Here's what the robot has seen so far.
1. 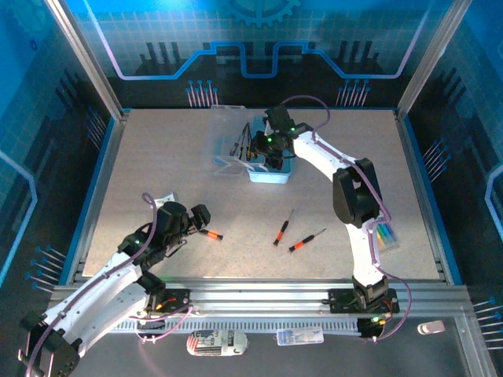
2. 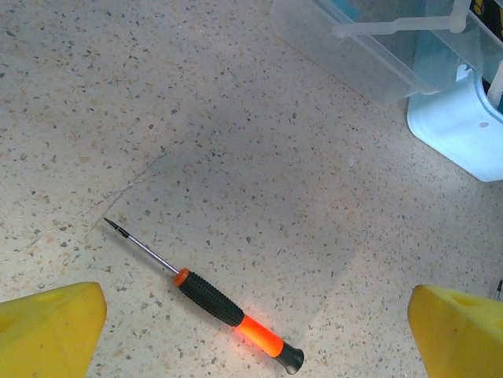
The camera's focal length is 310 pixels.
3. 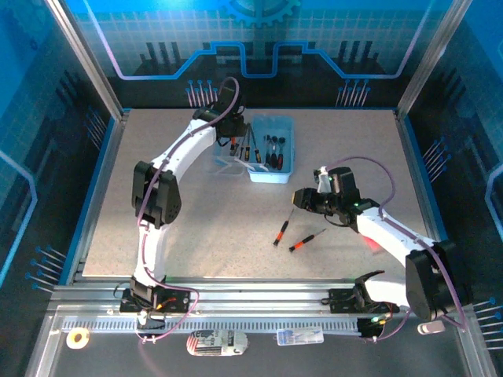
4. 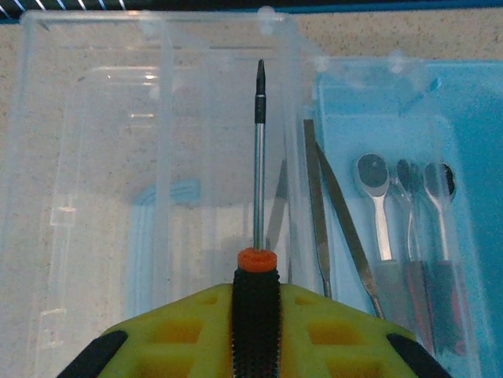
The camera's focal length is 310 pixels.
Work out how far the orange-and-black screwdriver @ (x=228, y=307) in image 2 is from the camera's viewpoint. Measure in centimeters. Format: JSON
{"result_cm": 17.6}
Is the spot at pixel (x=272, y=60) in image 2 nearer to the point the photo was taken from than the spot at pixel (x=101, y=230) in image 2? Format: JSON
{"result": false}
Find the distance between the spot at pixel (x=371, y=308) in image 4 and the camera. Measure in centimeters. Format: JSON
{"result_cm": 17.1}
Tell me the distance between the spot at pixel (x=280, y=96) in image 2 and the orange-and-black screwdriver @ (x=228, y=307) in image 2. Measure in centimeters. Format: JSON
{"result_cm": 15.8}
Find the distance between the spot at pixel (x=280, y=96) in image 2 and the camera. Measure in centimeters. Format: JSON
{"result_cm": 23.9}
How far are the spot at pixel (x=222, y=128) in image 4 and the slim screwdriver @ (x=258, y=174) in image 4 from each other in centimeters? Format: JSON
{"result_cm": 18.9}
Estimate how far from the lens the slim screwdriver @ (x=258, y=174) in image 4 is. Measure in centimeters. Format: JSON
{"result_cm": 8.7}
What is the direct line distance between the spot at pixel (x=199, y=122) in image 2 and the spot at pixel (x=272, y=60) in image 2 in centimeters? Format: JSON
{"result_cm": 8.7}
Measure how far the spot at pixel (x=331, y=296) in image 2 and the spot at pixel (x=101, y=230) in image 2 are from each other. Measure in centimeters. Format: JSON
{"result_cm": 16.3}
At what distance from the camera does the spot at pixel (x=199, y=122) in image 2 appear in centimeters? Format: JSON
{"result_cm": 20.5}
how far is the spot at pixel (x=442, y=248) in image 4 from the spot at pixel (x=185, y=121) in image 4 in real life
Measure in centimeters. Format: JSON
{"result_cm": 24.2}
